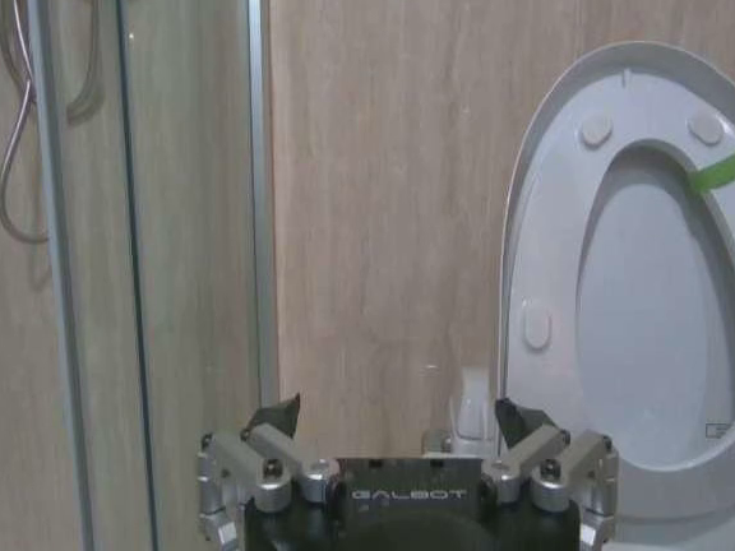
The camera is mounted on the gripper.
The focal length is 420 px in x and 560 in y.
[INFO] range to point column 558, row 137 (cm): 55.4
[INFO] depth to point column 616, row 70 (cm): 57.3
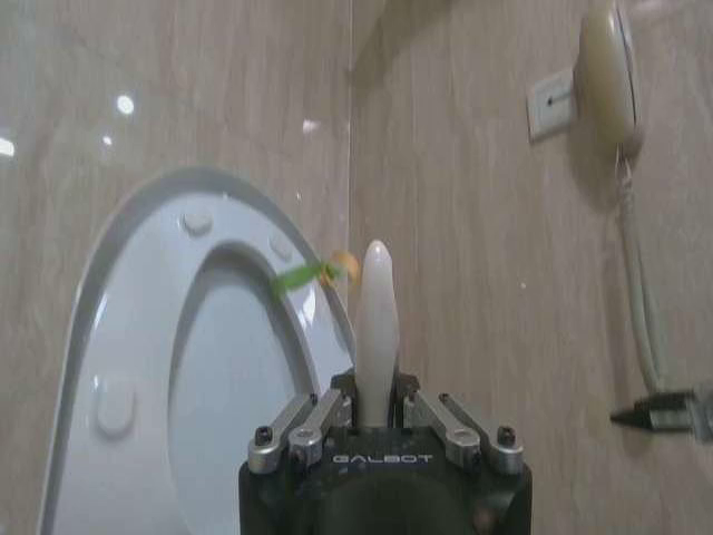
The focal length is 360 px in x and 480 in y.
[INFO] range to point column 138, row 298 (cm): 41.7
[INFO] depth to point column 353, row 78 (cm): 126.3
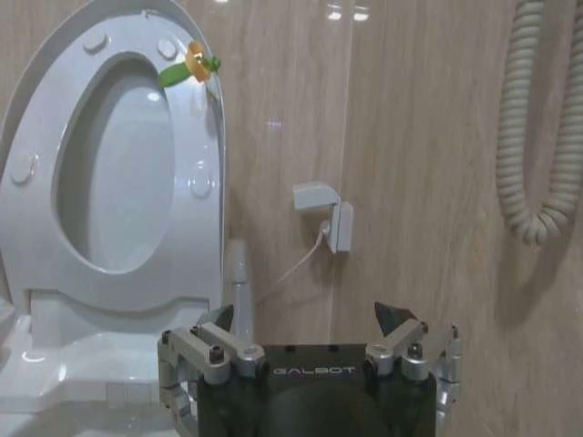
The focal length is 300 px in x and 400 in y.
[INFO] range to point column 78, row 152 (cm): 56.9
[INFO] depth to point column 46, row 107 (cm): 54.8
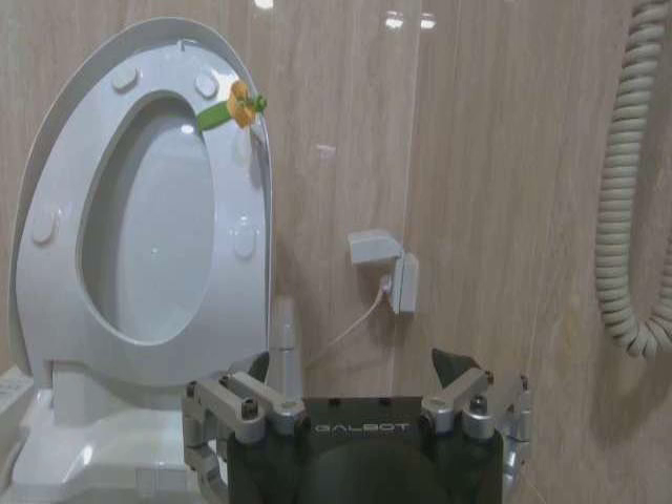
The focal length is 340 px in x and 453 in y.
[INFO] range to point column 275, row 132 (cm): 93.6
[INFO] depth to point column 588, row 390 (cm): 29.1
